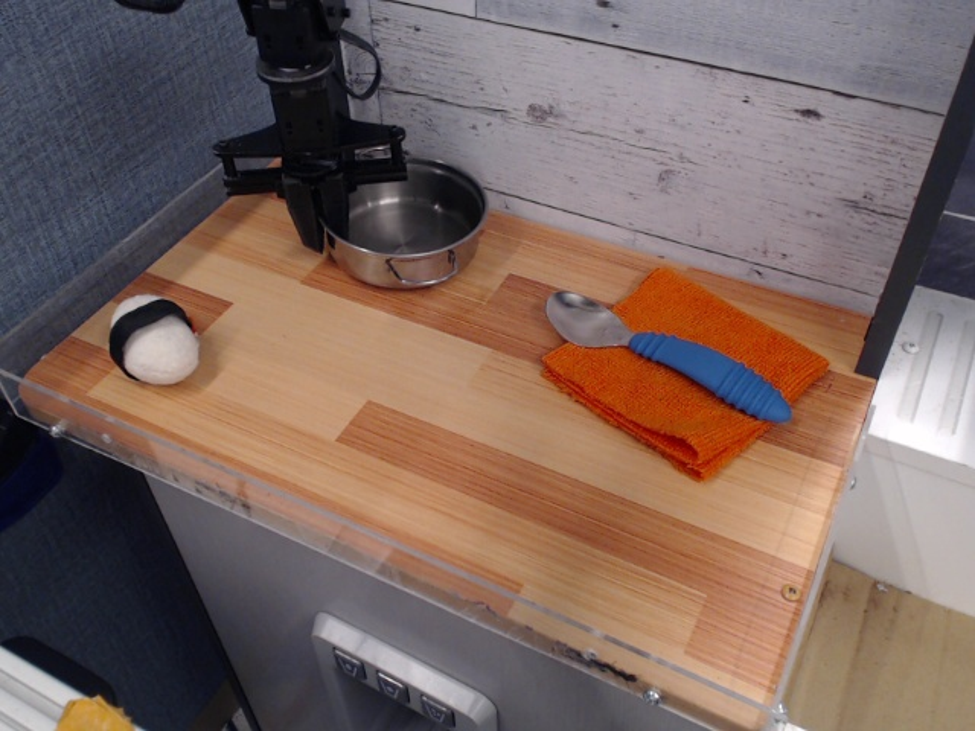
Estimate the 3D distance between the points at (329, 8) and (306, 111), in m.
0.06
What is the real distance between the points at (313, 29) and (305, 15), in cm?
0.9
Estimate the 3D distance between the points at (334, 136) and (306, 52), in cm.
5.7
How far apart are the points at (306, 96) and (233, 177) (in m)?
0.07
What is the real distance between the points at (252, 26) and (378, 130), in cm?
8.5
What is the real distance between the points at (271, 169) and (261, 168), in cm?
0.6
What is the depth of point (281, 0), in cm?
44.3
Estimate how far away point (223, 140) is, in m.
0.50
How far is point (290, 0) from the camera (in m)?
0.44
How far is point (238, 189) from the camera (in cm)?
51.4
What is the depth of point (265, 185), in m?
0.51
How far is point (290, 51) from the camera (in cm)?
45.6
